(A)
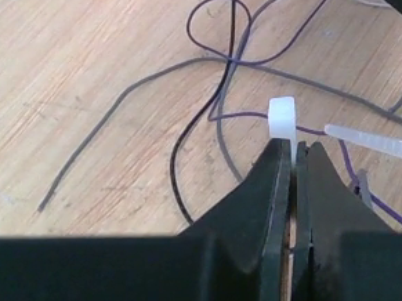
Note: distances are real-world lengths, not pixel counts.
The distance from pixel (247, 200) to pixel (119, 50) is 35.1 cm.
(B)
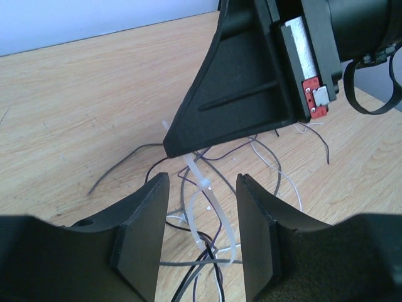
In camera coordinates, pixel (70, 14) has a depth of 52.8 cm.
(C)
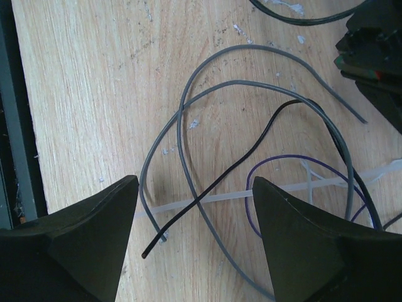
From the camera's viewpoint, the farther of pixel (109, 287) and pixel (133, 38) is pixel (133, 38).
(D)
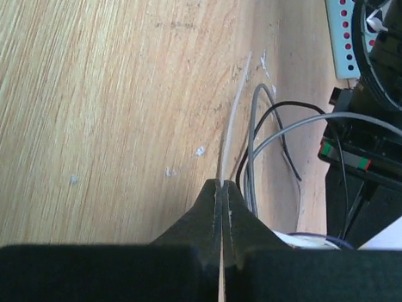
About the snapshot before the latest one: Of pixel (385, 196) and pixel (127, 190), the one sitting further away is pixel (385, 196).
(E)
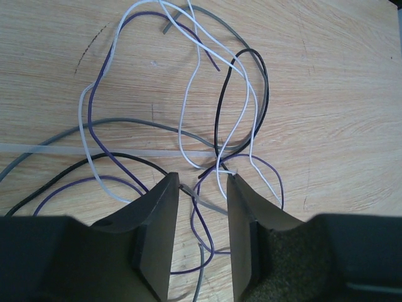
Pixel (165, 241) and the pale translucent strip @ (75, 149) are 8.9 cm apart.
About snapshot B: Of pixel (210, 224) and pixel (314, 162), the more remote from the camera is pixel (314, 162).
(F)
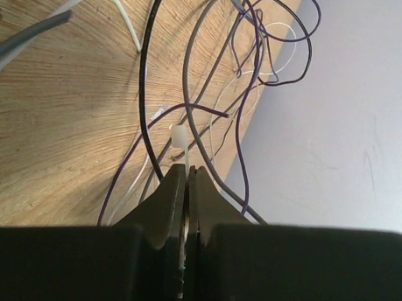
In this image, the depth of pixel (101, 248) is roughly 3.3 cm.
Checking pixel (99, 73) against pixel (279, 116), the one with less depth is pixel (99, 73).
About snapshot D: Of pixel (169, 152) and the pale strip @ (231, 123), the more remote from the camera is the pale strip @ (231, 123).
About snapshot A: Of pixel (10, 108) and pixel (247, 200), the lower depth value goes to pixel (247, 200).
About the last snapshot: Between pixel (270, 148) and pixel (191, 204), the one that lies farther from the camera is pixel (270, 148).
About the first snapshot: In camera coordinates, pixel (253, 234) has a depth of 8.3 cm.
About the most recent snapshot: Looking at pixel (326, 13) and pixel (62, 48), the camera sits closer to pixel (62, 48).
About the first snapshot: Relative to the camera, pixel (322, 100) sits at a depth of 32.0 cm.
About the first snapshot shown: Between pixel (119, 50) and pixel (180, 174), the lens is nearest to pixel (180, 174).
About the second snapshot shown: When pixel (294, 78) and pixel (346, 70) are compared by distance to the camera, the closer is pixel (294, 78).
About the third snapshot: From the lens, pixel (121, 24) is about 17.9 cm away.
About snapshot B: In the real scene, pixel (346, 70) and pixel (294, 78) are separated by 5.7 cm, point to point.
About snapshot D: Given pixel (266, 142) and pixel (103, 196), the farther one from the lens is pixel (266, 142).
